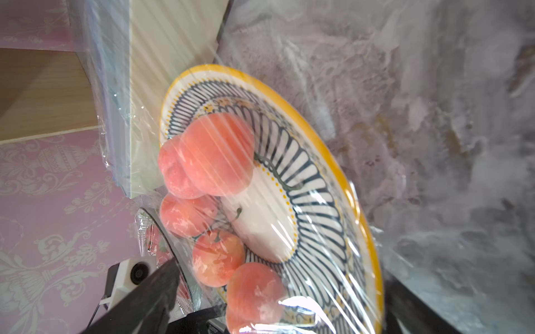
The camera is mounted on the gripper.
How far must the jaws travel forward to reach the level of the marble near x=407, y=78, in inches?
The along-axis distance from the fingertips to the marble near x=407, y=78 works out to 0.8in.
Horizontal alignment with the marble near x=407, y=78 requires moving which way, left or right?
Relative to the end effector, the marble near x=407, y=78 falls on the right.
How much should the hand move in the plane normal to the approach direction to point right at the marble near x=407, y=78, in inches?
To line the gripper up with the marble near x=407, y=78 in its own frame, it should move 2.2in to the right and 3.3in up.
